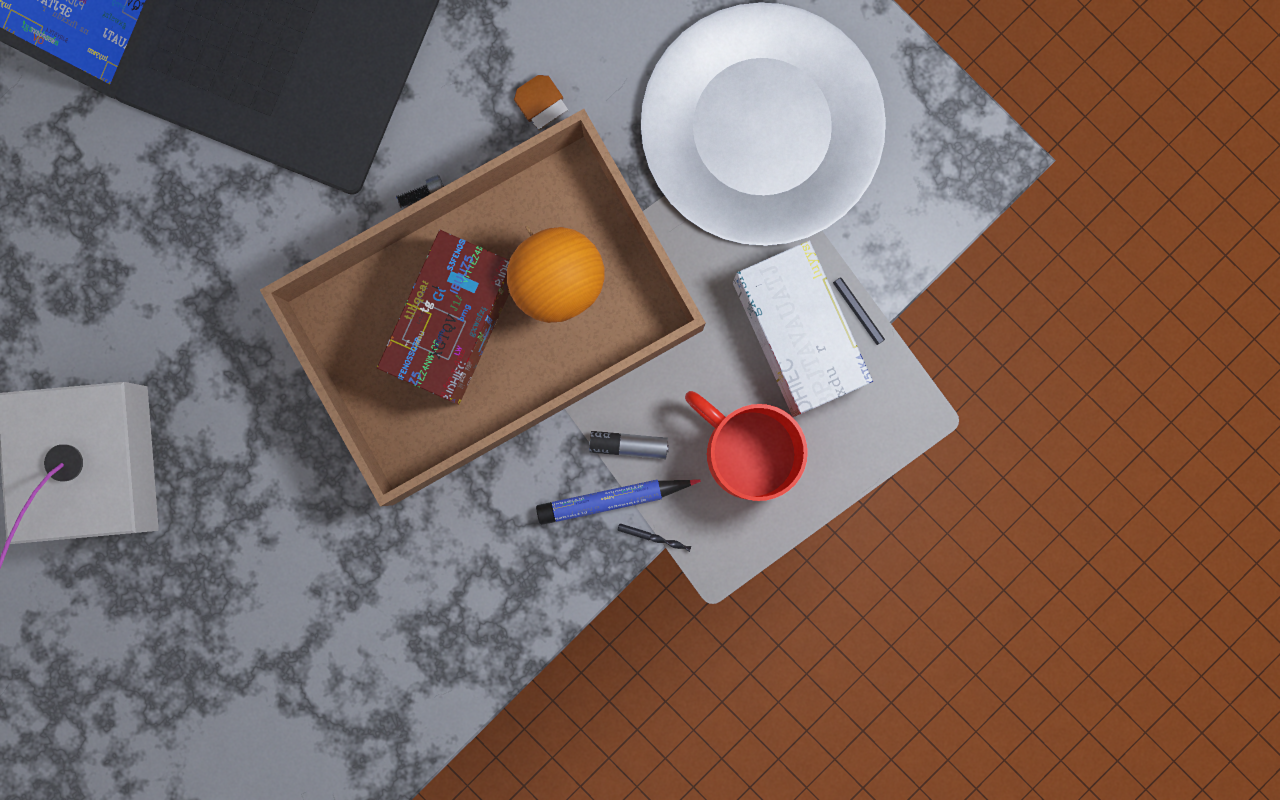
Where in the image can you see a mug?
[753,449]

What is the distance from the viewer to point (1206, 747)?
8.042 ft

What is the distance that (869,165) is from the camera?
152.4 cm

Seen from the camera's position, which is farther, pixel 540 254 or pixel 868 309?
pixel 868 309

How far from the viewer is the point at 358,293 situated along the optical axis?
5.025ft

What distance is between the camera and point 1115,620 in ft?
8.070

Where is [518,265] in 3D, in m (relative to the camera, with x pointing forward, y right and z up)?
(1.421, -0.095, 0.106)

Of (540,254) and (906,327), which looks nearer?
(540,254)

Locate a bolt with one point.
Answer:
(421, 192)

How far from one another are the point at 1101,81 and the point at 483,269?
4.360ft

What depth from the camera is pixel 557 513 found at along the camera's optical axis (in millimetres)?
1509

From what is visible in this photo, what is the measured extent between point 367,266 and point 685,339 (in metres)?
0.276

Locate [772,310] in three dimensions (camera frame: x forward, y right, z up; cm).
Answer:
(145.8, 10.7, 7.2)

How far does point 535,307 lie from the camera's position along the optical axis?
4.673 ft

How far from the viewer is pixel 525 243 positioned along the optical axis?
1.428 metres

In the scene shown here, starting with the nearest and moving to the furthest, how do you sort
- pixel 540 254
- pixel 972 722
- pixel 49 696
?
pixel 540 254
pixel 49 696
pixel 972 722

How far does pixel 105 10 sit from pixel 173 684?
56.4cm

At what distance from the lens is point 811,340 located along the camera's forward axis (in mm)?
1457

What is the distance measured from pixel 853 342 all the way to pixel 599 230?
0.789ft
